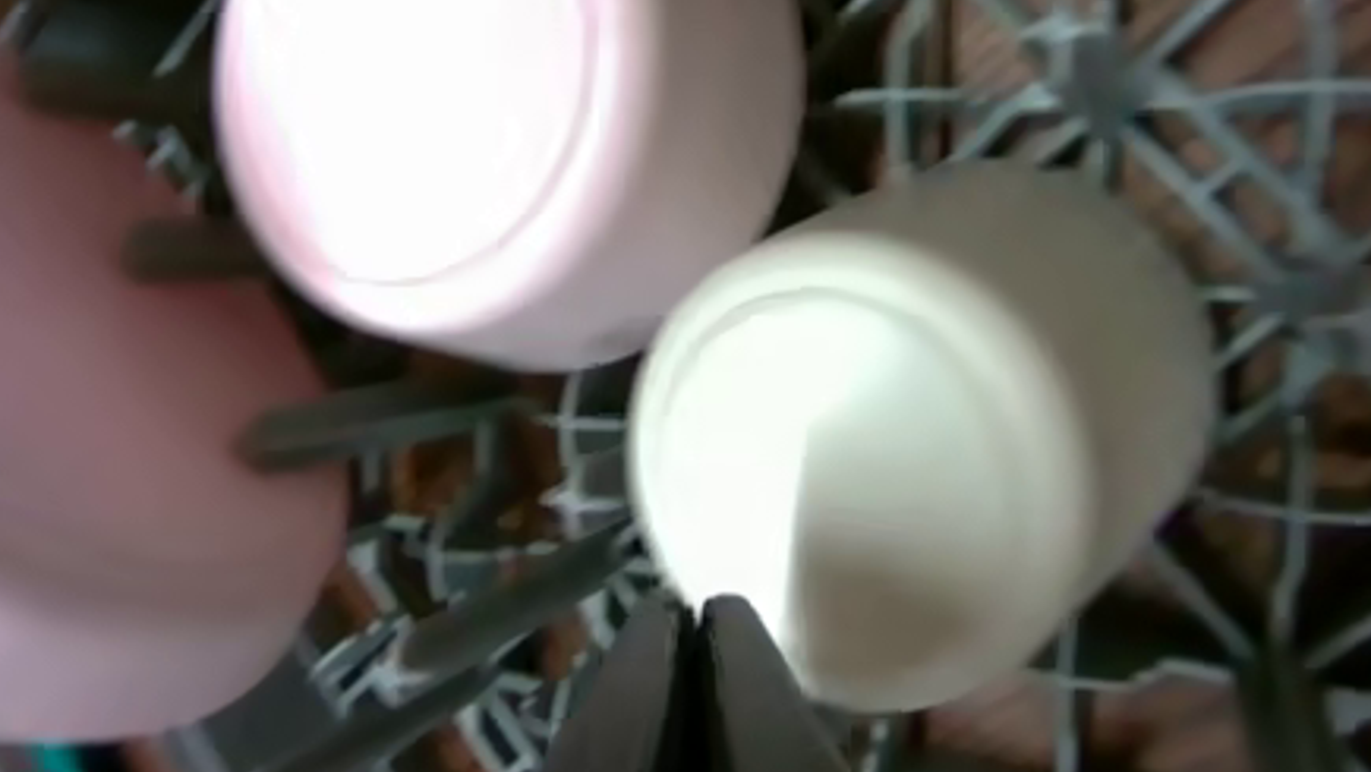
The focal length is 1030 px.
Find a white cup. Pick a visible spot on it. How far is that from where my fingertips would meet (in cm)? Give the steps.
Where the fingertips would meet: pixel (688, 648), depth: about 9.5 cm
White cup: pixel (928, 408), depth: about 11.6 cm
Ahead = object depth - fingertip depth = 11.6 - 9.5 = 2.1 cm
Right of the fingertips: about 2.7 cm
Down from the fingertips: about -2.0 cm
Straight-line distance = sqrt(ahead^2 + right^2 + down^2) = sqrt(2.1^2 + 2.7^2 + (-2.0)^2) = 4.0 cm
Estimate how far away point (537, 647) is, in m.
0.27
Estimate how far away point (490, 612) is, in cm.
21.0
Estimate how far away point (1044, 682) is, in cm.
22.2
